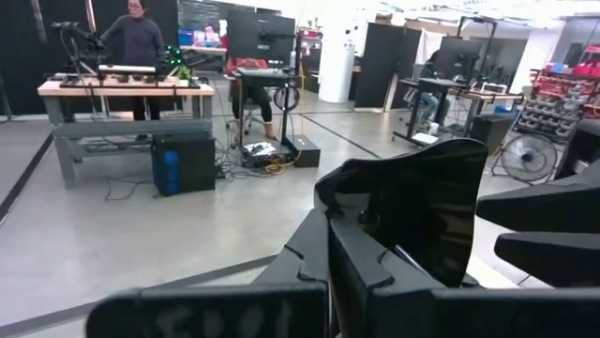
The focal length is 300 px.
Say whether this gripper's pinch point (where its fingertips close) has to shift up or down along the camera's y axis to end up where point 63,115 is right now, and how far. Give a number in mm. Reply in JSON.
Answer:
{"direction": "up", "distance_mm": 458}

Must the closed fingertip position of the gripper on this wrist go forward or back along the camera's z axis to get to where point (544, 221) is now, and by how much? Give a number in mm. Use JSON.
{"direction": "forward", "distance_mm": 53}

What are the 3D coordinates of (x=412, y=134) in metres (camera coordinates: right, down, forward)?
(1.656, -0.556, 4.554)

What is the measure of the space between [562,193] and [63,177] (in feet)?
11.222

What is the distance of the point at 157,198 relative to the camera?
2.545 meters

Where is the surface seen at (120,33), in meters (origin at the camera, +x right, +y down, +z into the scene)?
(-1.761, -1.336, 2.904)

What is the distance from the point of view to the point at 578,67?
13.804 ft

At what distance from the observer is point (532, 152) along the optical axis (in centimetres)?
348.4

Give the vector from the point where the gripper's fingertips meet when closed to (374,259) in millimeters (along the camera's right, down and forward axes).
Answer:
(6, 1, -40)

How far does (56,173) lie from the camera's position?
9.037 feet

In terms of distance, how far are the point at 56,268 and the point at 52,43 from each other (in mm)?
3370

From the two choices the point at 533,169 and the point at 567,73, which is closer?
the point at 533,169

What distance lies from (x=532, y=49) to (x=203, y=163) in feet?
16.612

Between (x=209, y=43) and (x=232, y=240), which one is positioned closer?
(x=232, y=240)

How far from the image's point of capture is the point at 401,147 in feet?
14.255

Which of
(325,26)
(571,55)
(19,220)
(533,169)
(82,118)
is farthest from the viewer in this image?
(325,26)

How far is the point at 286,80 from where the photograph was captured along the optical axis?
303.0cm

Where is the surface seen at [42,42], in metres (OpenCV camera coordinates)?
(-3.187, -1.580, 3.684)

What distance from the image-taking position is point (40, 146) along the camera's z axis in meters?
3.258

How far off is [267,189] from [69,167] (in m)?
1.678

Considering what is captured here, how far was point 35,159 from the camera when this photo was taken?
116.98 inches

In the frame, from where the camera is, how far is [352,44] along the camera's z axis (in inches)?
222.97

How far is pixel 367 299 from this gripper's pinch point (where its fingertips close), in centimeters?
4.8

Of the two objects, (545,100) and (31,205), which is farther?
(545,100)

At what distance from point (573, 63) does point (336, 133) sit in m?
3.488

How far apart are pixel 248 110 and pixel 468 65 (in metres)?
2.923

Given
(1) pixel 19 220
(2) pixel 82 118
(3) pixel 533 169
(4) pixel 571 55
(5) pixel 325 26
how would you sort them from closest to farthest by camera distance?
(1) pixel 19 220, (2) pixel 82 118, (3) pixel 533 169, (4) pixel 571 55, (5) pixel 325 26
